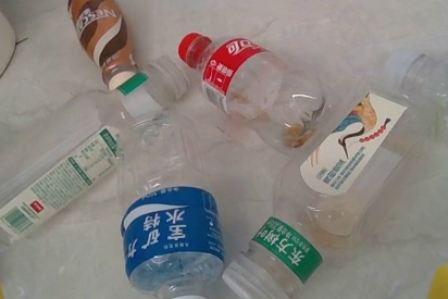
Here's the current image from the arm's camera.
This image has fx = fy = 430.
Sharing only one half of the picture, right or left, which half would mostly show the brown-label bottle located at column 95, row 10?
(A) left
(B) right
A

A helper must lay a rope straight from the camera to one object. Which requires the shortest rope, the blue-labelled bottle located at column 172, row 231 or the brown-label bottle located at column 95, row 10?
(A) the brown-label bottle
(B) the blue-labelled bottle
B

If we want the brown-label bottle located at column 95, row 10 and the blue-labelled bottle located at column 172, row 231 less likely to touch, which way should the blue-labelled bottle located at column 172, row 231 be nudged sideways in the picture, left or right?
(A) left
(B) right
B

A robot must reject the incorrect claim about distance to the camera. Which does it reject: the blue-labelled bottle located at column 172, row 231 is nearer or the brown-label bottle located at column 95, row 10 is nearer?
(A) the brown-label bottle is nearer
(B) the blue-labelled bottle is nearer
A

